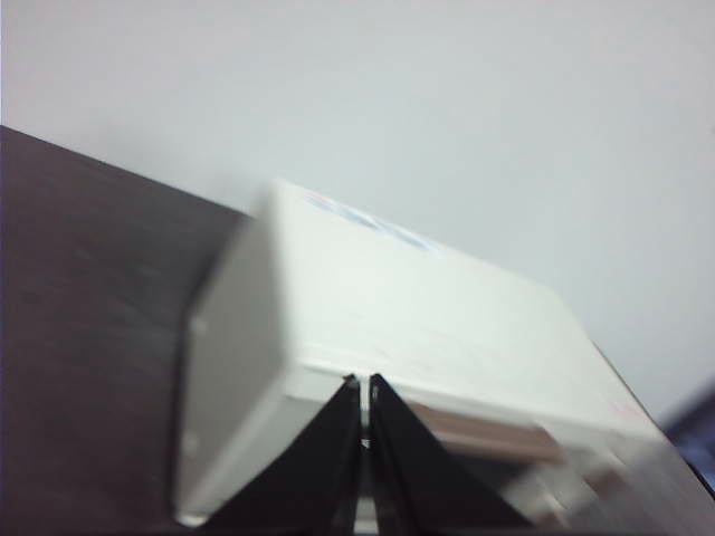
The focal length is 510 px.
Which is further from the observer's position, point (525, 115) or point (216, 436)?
point (525, 115)

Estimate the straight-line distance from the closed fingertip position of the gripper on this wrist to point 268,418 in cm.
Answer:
19.2

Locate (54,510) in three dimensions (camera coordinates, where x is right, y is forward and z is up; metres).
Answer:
(-0.209, 0.339, -0.162)

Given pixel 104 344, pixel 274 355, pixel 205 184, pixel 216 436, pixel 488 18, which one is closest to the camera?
pixel 274 355

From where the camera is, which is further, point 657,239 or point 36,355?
point 657,239

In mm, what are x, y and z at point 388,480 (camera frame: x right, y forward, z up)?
(4, 84, -35)

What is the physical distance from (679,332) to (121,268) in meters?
1.274

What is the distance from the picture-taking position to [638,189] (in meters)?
0.919

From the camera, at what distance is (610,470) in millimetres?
435

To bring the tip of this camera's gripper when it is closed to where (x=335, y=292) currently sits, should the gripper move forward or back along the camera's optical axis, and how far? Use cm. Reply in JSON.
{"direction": "forward", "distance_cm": 21.3}

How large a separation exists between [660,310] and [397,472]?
1303 millimetres

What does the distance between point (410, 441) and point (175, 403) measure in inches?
16.44

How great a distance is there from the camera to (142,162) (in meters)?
0.684

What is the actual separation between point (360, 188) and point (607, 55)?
0.403 meters

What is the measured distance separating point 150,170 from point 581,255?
0.787 m

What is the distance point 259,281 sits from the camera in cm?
36.1

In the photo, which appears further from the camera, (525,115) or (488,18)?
(525,115)

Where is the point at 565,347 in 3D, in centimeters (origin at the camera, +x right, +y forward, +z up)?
(18.5, 47.2, -7.4)

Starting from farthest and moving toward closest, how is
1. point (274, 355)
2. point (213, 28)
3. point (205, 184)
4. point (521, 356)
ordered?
point (205, 184) → point (213, 28) → point (521, 356) → point (274, 355)

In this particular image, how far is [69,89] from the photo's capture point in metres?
0.610

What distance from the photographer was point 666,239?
40.34 inches

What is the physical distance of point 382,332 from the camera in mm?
328

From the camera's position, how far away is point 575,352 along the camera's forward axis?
473 mm

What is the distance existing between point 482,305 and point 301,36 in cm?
40.9

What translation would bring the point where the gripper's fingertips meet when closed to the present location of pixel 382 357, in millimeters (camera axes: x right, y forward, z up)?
(9, 184, -25)

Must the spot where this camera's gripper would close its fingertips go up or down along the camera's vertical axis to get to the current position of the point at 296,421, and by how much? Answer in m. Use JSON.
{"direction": "down", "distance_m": 0.062}

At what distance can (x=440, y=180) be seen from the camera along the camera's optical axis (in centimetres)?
81.0
